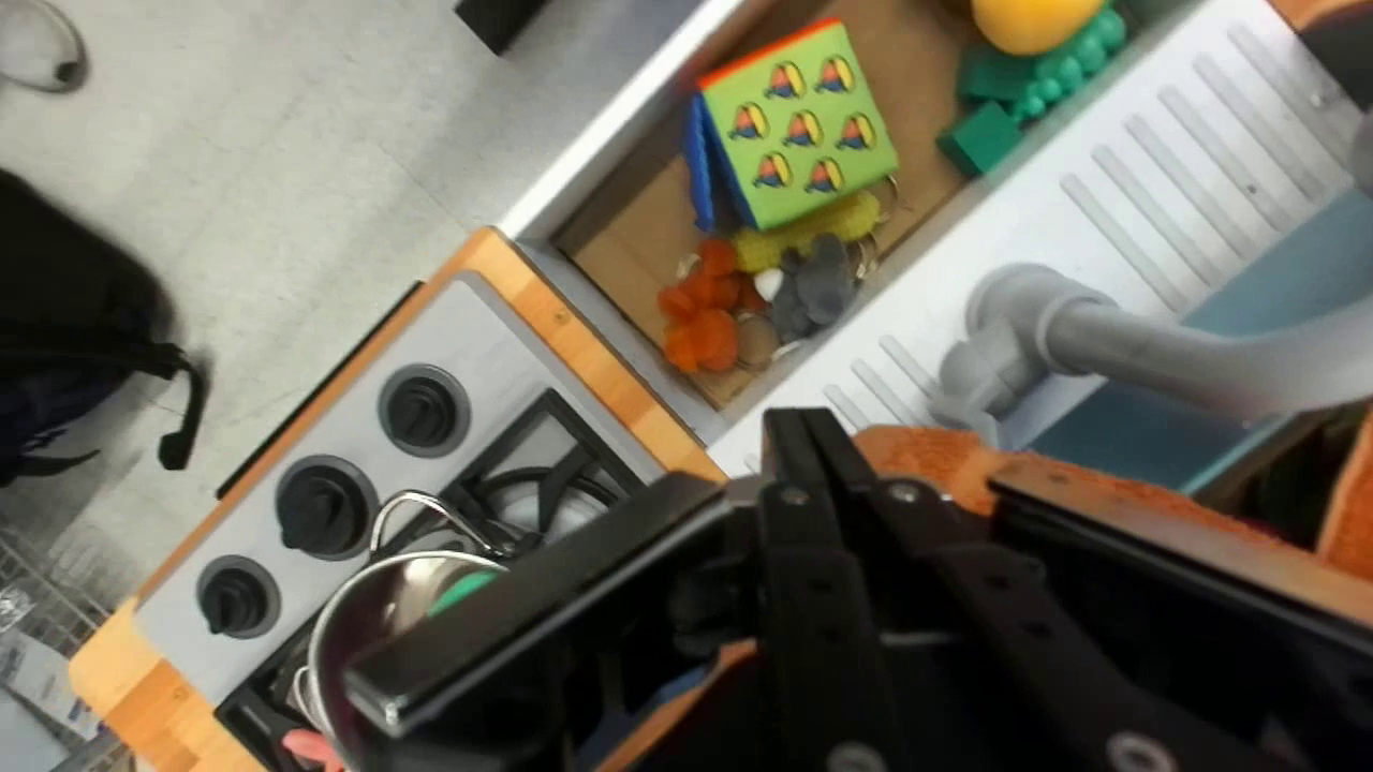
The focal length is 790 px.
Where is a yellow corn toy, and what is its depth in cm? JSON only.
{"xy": [851, 216], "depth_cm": 42.6}
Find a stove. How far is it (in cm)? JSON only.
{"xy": [464, 421], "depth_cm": 38.8}
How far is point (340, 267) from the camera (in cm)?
100.5
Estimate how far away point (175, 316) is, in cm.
104.8
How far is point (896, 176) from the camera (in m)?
0.450
